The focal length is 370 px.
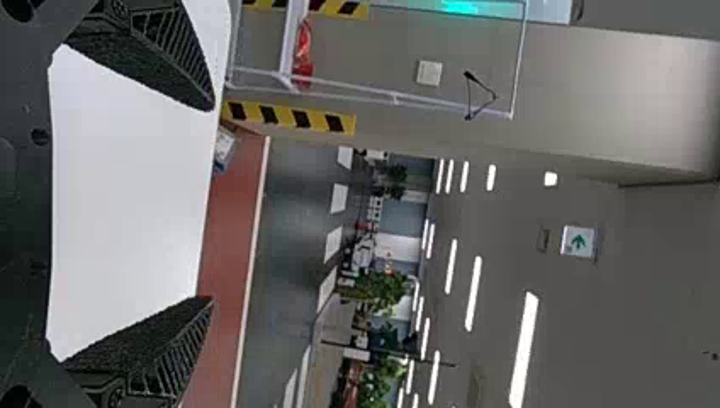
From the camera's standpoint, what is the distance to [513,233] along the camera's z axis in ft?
15.882

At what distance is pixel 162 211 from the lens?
0.419 meters

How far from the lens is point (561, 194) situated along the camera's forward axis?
11.750 feet

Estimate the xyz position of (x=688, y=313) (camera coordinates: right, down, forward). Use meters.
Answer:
(1.731, 0.586, 1.921)

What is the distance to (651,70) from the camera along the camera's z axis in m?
1.864

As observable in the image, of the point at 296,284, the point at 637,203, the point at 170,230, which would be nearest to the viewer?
the point at 170,230

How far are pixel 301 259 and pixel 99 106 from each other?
4.764 m

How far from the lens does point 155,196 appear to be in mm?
402

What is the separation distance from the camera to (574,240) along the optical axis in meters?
2.801

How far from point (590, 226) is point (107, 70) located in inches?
134.54

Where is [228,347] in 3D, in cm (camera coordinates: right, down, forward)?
(-105.9, 116.7, 294.2)

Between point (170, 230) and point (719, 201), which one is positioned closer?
point (170, 230)

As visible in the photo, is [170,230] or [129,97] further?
[170,230]

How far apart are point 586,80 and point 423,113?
0.854 meters

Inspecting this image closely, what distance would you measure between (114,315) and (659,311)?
8.895ft

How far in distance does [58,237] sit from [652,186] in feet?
9.574

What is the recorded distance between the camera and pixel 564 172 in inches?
96.40

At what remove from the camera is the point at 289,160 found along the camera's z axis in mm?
3852

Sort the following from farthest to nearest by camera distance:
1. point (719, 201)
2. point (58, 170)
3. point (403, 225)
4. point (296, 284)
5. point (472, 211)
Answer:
point (403, 225)
point (472, 211)
point (296, 284)
point (719, 201)
point (58, 170)

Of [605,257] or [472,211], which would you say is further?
[472,211]

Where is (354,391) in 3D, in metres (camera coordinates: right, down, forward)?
(-0.187, 5.781, 11.179)

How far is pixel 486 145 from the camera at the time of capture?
77.24 inches

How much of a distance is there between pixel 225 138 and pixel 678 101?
2357 millimetres
